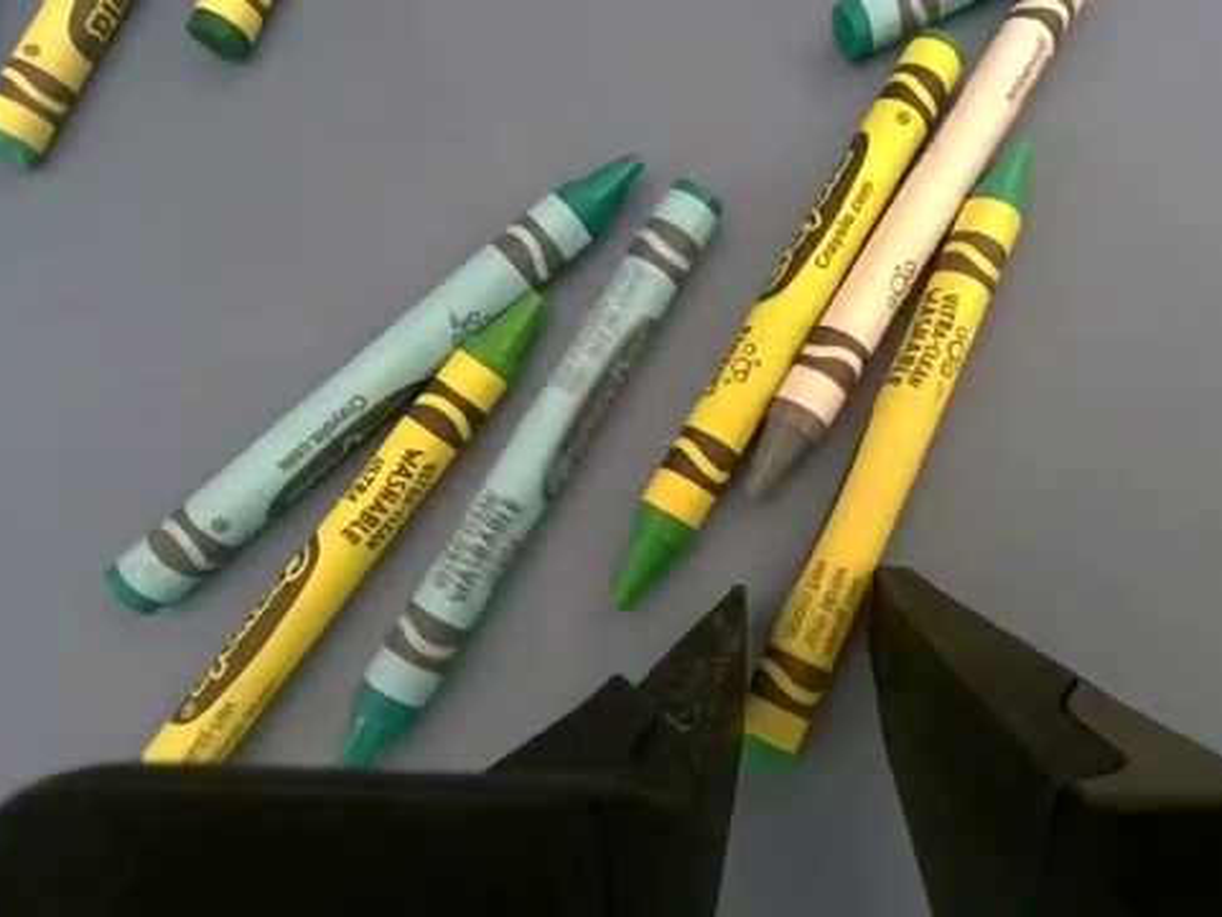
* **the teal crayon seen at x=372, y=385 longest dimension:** 88 mm
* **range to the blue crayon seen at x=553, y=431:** 104 mm
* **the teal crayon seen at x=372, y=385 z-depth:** 105 mm
